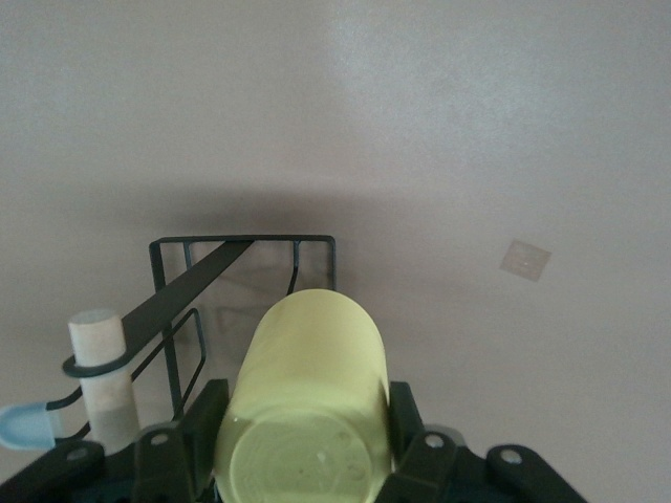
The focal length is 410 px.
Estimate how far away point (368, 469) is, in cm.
12.4
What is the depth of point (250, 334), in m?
0.310
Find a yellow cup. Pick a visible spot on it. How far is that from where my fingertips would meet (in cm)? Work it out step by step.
Where the fingertips would meet: at (311, 400), depth ≈ 16.4 cm
Yellow cup: at (304, 437), depth ≈ 12.3 cm
Forward = object depth − fingertip depth = 12.3 − 16.4 = -4.1 cm
Right of the fingertips ≈ 0.1 cm
Down from the fingertips ≈ -0.4 cm
Straight-line distance = √(forward² + right² + down²) = √((-4.1)² + 0.1² + (-0.4)²) = 4.1 cm
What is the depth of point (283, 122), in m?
0.269
